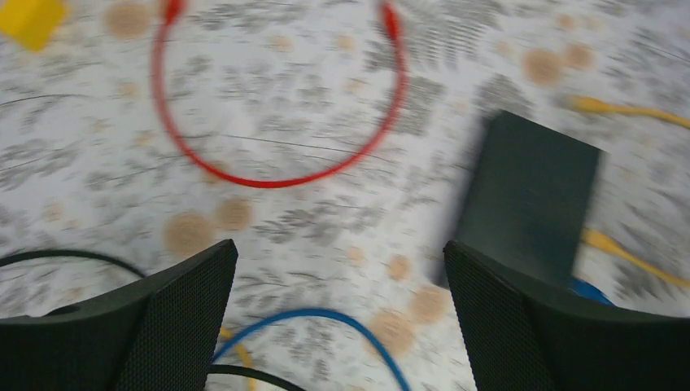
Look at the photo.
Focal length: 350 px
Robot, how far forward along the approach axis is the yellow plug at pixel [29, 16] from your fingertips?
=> 21.1 cm.
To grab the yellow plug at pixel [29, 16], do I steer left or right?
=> Left.
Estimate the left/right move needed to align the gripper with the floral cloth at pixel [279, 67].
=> Left by 5.9 cm.
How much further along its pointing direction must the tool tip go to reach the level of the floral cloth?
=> 21.1 cm.
